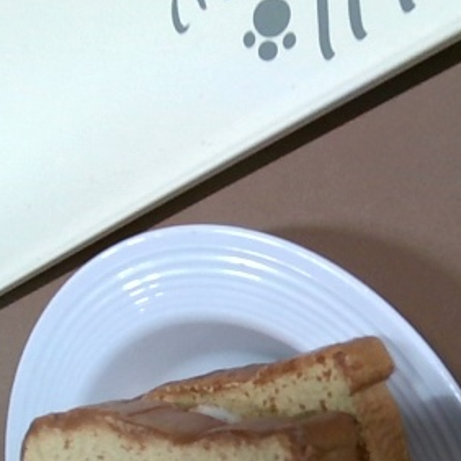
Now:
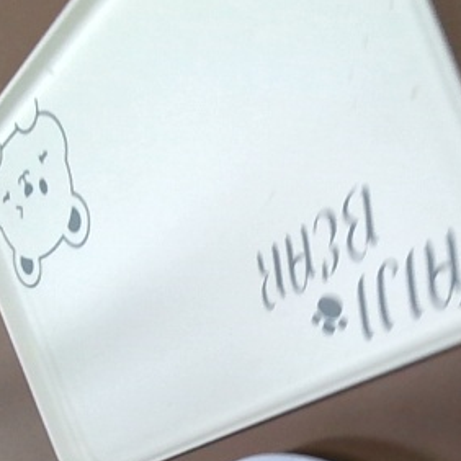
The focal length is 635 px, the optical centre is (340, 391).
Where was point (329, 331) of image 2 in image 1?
[269, 53]
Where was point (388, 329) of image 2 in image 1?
[360, 35]
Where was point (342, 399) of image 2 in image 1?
[280, 166]
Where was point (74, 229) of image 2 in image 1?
out of view
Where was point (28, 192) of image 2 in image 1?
out of view
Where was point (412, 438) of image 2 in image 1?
[383, 216]
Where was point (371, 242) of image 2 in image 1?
out of view
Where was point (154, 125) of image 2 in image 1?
out of view
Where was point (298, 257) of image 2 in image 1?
out of view
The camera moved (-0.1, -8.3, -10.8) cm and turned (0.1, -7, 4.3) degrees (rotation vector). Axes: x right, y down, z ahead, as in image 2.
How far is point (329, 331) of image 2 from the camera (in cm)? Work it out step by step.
Match in image 1: (269, 53)
Lens distortion: small
Corrected for the turn = (269, 53) rotated by (-0.1, 7, -4.3) degrees = (322, 61)
Parallax in y = 61 - 331 = -270 px
Pixels from centre = 61 - 391 = -330 px
Depth = (focal length * move down - pixels from centre * move ahead) / parallax = (635 * (-8.3) - (-330) * (-10.8)) / (-270) = (-5270.5 - 3564) / (-270) = -8834.5 / (-270) = 32.7 cm
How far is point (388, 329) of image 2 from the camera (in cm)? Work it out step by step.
Match in image 1: (360, 35)
Lens distortion: small
Corrected for the turn = (360, 35) rotated by (-0.1, 7, -4.3) degrees = (411, 30)
Parallax in y = 30 - 329 = -299 px
Pixels from centre = 30 - 391 = -361 px
Depth = (focal length * move down - pixels from centre * move ahead) / parallax = (635 * (-8.3) - (-361) * (-10.8)) / (-299) = (-5270.5 - 3898.8) / (-299) = -9169.3 / (-299) = 30.7 cm
